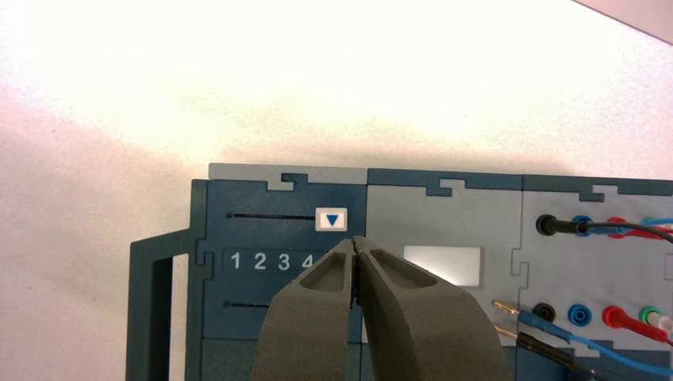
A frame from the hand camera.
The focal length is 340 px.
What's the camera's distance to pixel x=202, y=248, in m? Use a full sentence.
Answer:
The distance from the camera to pixel x=202, y=248 comes out to 0.21 m.
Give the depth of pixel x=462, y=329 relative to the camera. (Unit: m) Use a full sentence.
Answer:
The distance between the lens and pixel x=462, y=329 is 0.07 m.
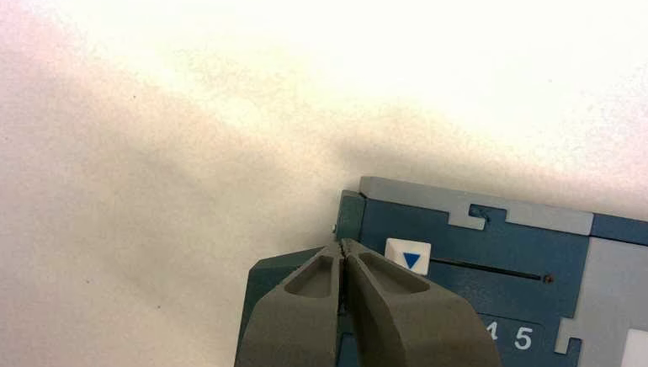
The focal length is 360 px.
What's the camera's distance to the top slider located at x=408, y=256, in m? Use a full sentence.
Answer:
The distance from the camera to the top slider located at x=408, y=256 comes out to 0.15 m.
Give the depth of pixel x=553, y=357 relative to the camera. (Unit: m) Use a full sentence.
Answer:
The distance between the lens and pixel x=553, y=357 is 0.16 m.
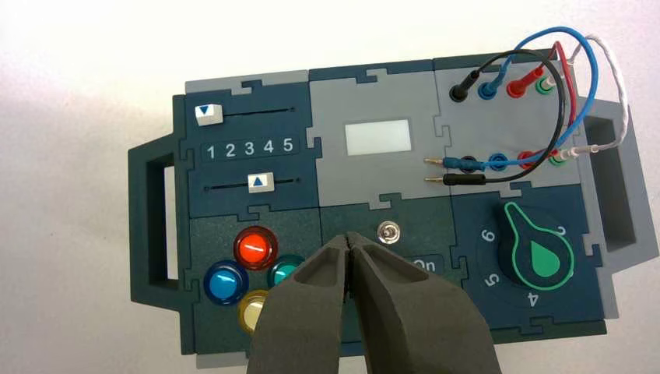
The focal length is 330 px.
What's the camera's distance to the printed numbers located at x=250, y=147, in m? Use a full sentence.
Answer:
The distance from the camera to the printed numbers located at x=250, y=147 comes out to 0.26 m.
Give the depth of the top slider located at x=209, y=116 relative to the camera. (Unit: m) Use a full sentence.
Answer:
The distance between the lens and the top slider located at x=209, y=116 is 0.25 m.
